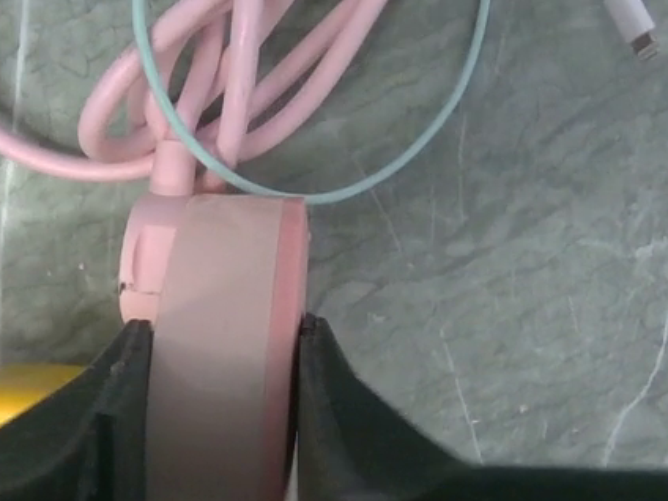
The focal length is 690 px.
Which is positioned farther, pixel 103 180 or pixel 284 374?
pixel 103 180

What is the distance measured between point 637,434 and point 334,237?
0.444ft

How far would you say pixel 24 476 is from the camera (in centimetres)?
6.0

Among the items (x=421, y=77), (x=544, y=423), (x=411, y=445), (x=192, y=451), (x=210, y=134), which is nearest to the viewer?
(x=411, y=445)

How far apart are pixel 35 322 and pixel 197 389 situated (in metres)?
0.122

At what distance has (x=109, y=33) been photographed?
203 millimetres

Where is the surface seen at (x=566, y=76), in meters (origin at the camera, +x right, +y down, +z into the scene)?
(0.075, -0.057, 0.233)

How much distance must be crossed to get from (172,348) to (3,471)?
0.055 m

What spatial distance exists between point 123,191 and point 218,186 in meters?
0.043

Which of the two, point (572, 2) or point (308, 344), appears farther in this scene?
point (572, 2)

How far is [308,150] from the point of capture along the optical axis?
0.221 m

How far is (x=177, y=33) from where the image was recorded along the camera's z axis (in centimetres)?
17.3

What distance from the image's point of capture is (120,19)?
20.3 centimetres

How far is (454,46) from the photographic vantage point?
22.4 centimetres

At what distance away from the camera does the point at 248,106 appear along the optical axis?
0.179m

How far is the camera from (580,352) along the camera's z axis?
252 millimetres

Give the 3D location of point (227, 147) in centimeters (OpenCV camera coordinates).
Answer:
(-2.9, -2.8, 18.1)

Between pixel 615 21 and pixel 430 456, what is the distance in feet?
0.655

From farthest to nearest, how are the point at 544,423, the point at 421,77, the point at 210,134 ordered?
the point at 544,423 > the point at 421,77 > the point at 210,134

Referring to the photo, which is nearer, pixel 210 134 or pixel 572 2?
pixel 210 134

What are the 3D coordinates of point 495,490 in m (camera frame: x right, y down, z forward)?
(0.007, 0.011, 0.033)

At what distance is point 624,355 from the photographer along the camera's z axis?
0.839ft

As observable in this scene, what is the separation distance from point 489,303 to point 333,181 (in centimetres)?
6.9
